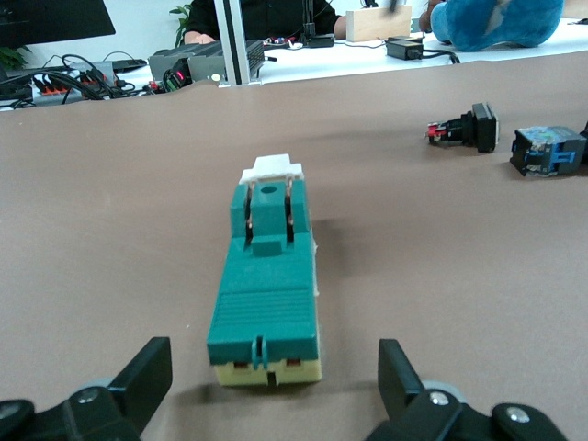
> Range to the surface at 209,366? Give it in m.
0.161 meters or so.
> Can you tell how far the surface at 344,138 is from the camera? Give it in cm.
39.5 centimeters.
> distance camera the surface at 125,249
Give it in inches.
It's about 9.7 inches away.
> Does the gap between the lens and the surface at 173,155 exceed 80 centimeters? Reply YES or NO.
NO
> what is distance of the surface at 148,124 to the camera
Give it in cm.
That's 51.3 centimeters.
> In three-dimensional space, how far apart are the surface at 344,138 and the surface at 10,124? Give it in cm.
Around 56.4 centimeters, point to point.
